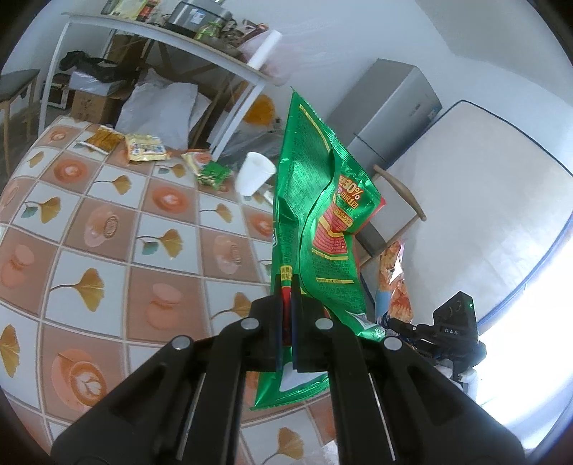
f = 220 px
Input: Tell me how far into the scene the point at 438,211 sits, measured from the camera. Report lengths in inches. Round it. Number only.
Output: 50
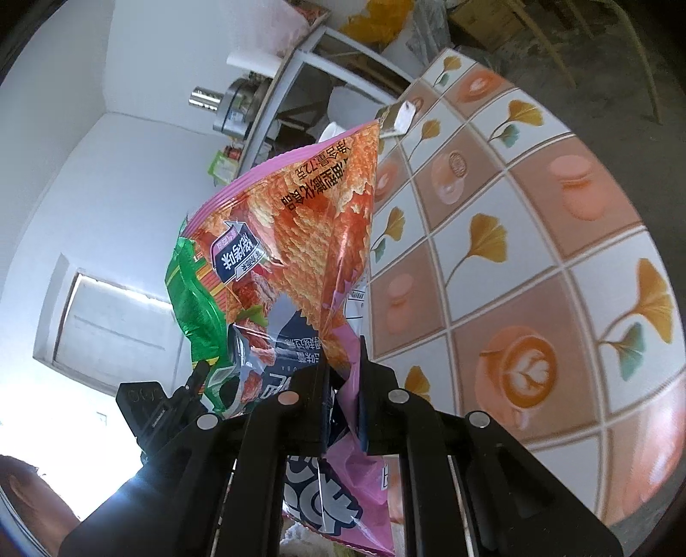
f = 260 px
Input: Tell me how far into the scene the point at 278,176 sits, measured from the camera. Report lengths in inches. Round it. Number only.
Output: 4
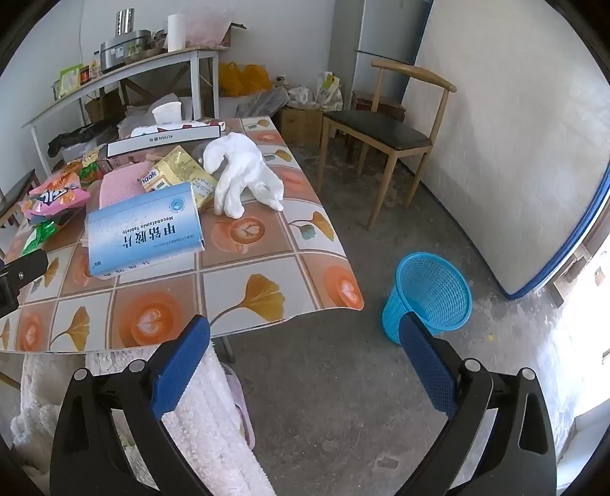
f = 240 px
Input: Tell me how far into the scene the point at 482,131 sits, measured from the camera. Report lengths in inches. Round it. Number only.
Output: 31
